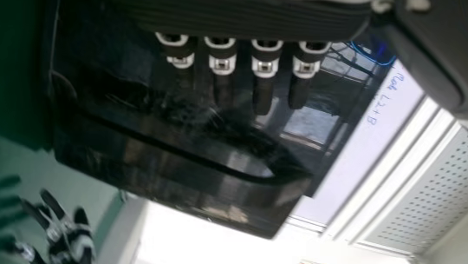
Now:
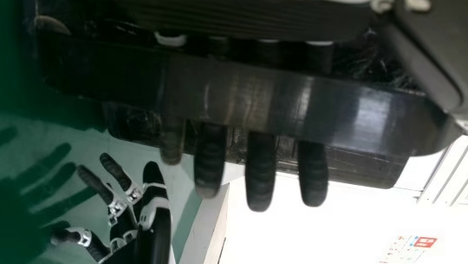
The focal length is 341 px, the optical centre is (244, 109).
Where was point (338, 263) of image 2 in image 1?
out of view
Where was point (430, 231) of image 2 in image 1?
[330, 263]
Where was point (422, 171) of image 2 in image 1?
[326, 211]
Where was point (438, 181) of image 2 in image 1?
[340, 223]
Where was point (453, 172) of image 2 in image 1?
[355, 216]
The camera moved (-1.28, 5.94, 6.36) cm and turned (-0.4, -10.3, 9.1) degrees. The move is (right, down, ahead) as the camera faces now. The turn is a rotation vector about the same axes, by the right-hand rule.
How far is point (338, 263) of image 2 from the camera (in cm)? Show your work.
In image 1: out of view, so can't triangulate
Depth ≈ 84.5 cm
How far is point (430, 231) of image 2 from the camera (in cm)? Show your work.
In image 1: (330, 263)
Lens distortion: too large to triangulate
Depth ≈ 73.3 cm
